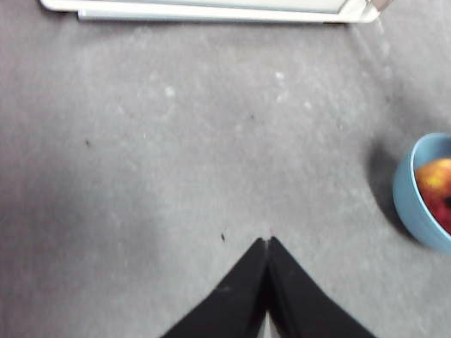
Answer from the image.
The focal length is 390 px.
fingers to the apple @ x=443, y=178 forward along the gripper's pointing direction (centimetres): 22.1
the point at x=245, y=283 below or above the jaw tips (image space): below
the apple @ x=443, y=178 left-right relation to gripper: right
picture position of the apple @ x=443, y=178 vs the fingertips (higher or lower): higher
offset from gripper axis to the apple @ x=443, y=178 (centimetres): right 15.9; down 7.5
